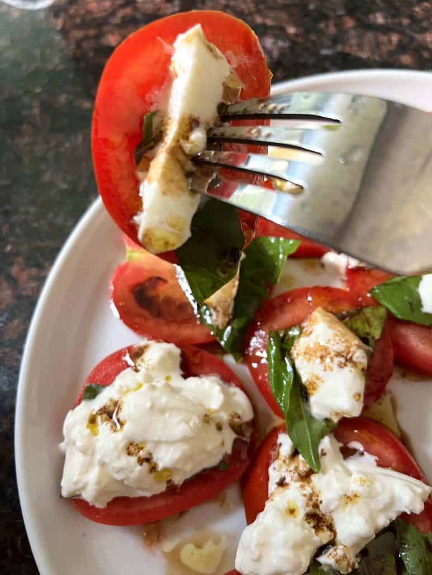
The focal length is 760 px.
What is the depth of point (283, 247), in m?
0.261
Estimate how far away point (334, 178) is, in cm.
16.0
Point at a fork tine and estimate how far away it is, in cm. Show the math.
Location: (292, 107)
Edge pixels: (221, 111), (372, 99)
Size in the image = √((372 - 221)² + (111 - 99)²) = 151 px
Real size ≈ 3.4 cm
Depth = focal length × real size / size in the image = 760 × 3.4 / 151 = 17.1 cm
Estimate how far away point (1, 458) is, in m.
0.259
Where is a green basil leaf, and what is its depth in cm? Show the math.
Location: (294, 397)
Edge pixels: (273, 331), (317, 471)
Size in the image = √((317 - 273)² + (471 - 331)²) = 147 px
Real size ≈ 4.5 cm
Depth = focal length × real size / size in the image = 760 × 4.5 / 147 = 23.3 cm
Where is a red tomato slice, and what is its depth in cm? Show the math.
Location: (143, 90)
Edge pixels: (95, 174), (224, 14)
Size in the image = √((224 - 95)² + (174 - 14)²) = 206 px
Real size ≈ 5.2 cm
Depth = focal length × real size / size in the image = 760 × 5.2 / 206 = 19.2 cm
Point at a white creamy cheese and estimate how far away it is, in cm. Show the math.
Location: (184, 139)
Edge pixels: (154, 252), (201, 27)
Size in the image = √((201 - 154)² + (252 - 27)²) = 230 px
Real size ≈ 5.6 cm
Depth = focal length × real size / size in the image = 760 × 5.6 / 230 = 18.5 cm
